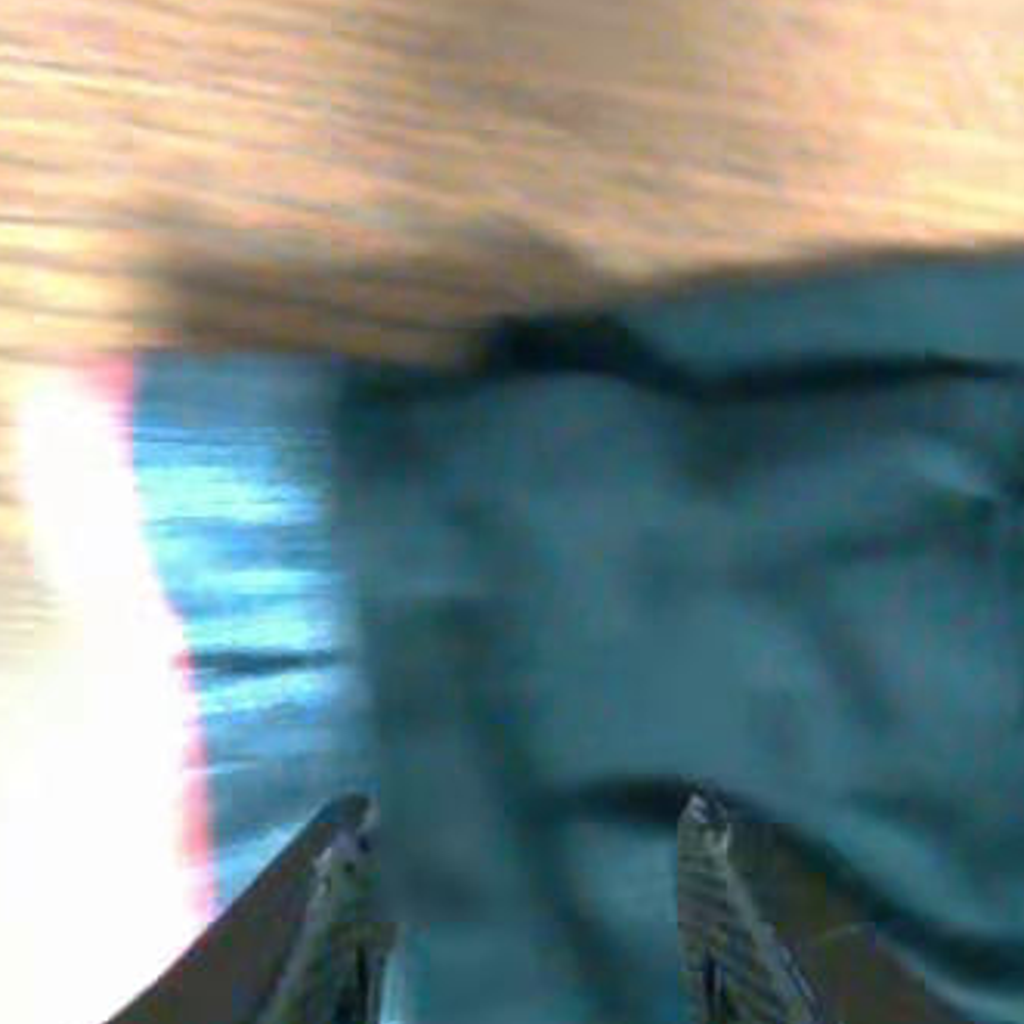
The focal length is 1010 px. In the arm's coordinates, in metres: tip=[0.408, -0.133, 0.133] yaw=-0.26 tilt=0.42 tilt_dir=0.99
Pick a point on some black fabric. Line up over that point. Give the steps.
Black fabric: pixel (985, 555)
Where the gripper would land: (448, 600)
Offset right in the picture ≈ 0.135 m
Offset up in the picture ≈ 0.009 m
Picture right, in the arm's axes = (cos(yaw), sin(yaw)) = (cos(-0.26), sin(-0.26)) = (0.966, -0.257)
Picture up, in the arm's axes = (-sin(yaw), cos(yaw)) = (0.257, 0.966)
Move = offset right × picture right + offset up × picture up = 0.135 × (0.966, -0.257) + 0.009 × (0.257, 0.966) = (0.133, -0.026) m
New position = tip + move = (0.408, -0.133) + (0.133, -0.026) = (0.541, -0.159) m
Distance to move = √(0.133² + (-0.026)²) = 0.136 m
Lined up before moving (within 0.02 m)? 0.136 ≥ 0.02, so no
